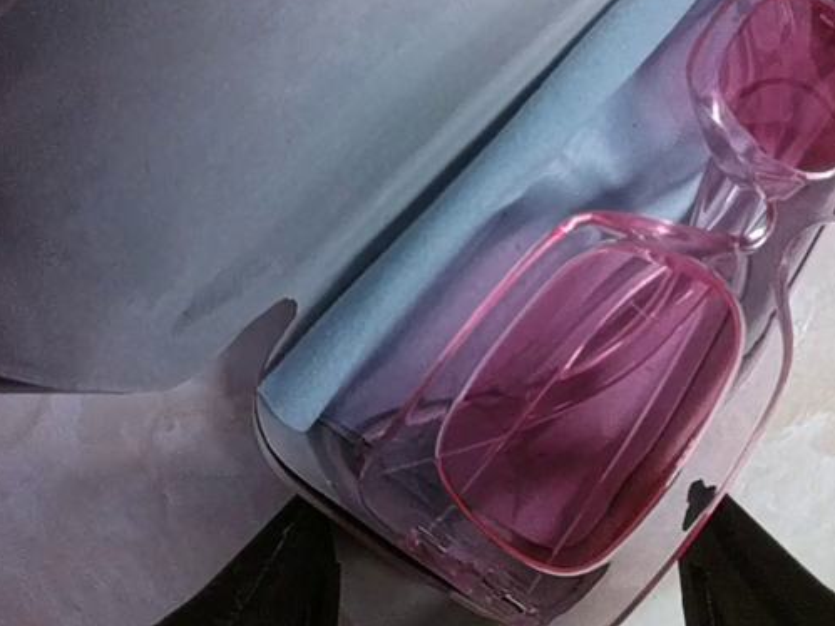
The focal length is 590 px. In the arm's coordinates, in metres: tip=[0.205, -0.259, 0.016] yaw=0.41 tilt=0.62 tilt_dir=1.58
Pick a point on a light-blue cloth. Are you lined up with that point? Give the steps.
Light-blue cloth: at (619, 42)
Going straight down, the gripper lands at: (507, 519)
Error right in the image ≈ 0.018 m
Error up in the image ≈ 0.081 m
Image right, in the arm's axes = (cos(yaw), sin(yaw)) = (cos(0.41), sin(0.41)) = (0.917, 0.399)
Image up, in the arm's axes = (-sin(yaw), cos(yaw)) = (-0.399, 0.917)
Move = error right · image right + error up · image up = 0.018 · (0.917, 0.399) + 0.081 · (-0.399, 0.917) = (-0.016, 0.081) m
Goal = tip + move = (0.205, -0.259) + (-0.016, 0.081) = (0.189, -0.178) m
Length of the move = √((-0.016)² + 0.081²) = 0.083 m
Lined up (within 0.02 m)? 0.083 ≥ 0.02, so no
